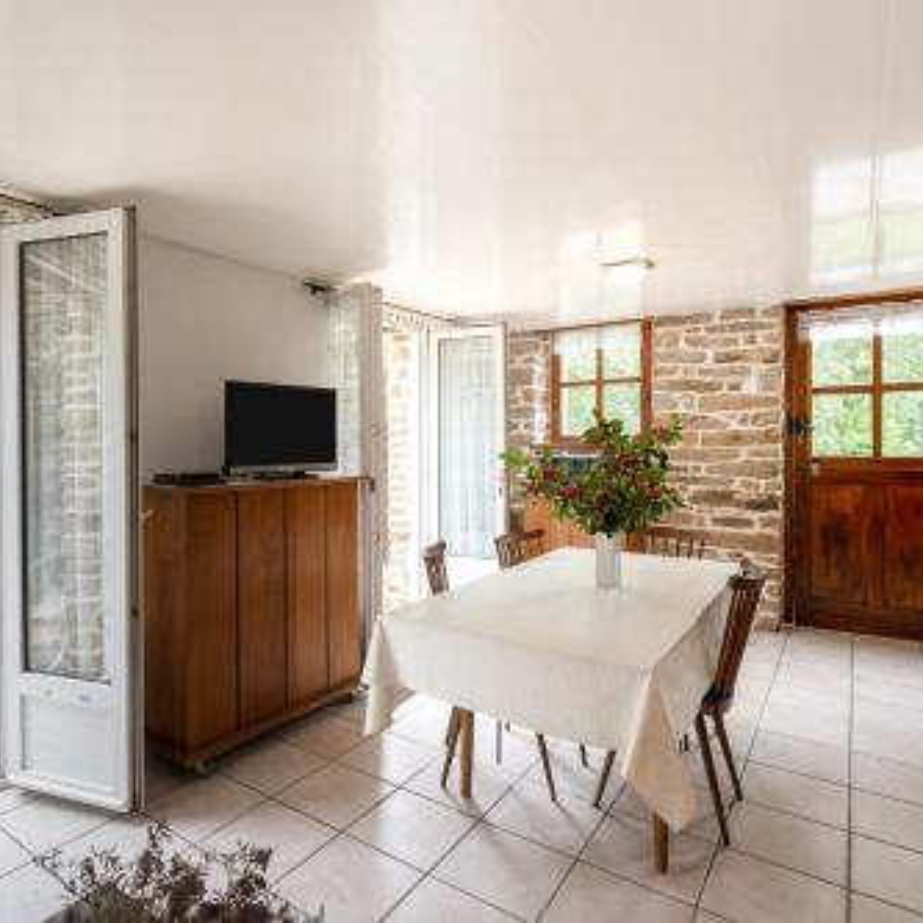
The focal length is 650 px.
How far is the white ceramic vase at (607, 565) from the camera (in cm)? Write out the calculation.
Edge pixels: (607, 533), (607, 590)
Real size ≈ 24.5 cm
Size in pixels = 590 - 533 = 57 px
Depth = focal length · real size / size in pixels = 650 · 24.5 / 57 = 279.4 cm
